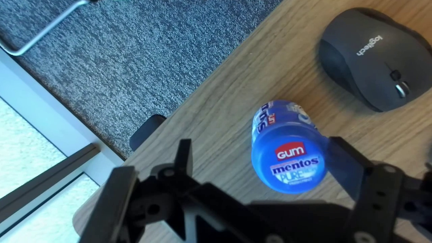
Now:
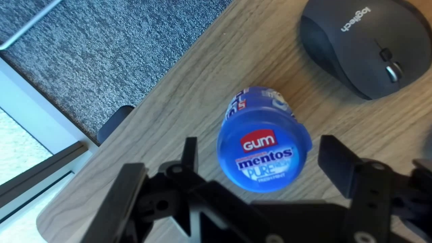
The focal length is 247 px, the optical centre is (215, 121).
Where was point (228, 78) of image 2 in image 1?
[253, 92]
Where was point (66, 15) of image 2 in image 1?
[80, 22]
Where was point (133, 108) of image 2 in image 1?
[164, 117]
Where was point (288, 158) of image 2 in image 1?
[315, 165]
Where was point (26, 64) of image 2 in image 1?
[41, 69]
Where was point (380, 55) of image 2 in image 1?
[390, 75]
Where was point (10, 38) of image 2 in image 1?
[26, 44]
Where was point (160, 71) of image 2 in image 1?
[171, 75]
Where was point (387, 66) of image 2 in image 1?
[396, 85]
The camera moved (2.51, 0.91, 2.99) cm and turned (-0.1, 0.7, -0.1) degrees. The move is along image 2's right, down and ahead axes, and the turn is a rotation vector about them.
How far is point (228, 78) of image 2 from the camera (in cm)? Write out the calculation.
Match in image 1: (253, 92)
Lens distortion: small
Without the rotation = (253, 92) rotated by (0.1, -0.7, 0.1) degrees = (250, 92)
Shift in x = 250 − 228 = 22 px
Pixels from centre = 250 − 215 = 35 px
Depth = (focal length × move right − pixels from centre × move ahead) ÷ shift = (247 × 2.51 − 35 × 2.99) ÷ 22 = (619.97 − 104.65) ÷ 22 = 515.32 ÷ 22 = 23.4 cm
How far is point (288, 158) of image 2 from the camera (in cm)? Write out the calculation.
Match in image 1: (315, 165)
Lens distortion: small
Without the rotation = (315, 165) rotated by (0.1, -0.7, 0.1) degrees = (311, 165)
Shift in x = 311 − 288 = 23 px
Pixels from centre = 311 − 215 = 96 px
Depth = (focal length × move right − pixels from centre × move ahead) ÷ shift = (247 × 2.51 − 96 × 2.99) ÷ 23 = (619.97 − 287.04) ÷ 23 = 332.93 ÷ 23 = 14.5 cm
